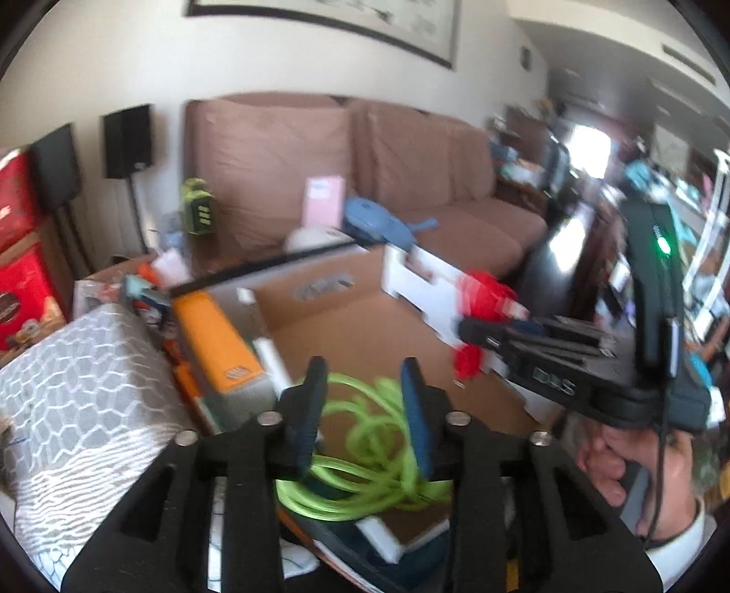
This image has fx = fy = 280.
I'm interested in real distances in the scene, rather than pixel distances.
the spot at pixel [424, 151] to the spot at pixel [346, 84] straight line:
52.0 cm
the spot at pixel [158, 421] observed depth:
18.6 cm
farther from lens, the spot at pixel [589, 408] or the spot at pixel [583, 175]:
the spot at pixel [583, 175]
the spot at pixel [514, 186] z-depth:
170.5 cm
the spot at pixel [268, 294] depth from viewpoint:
27.3 cm
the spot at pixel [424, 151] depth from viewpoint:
123.4 cm
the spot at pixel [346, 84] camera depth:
109.6 cm
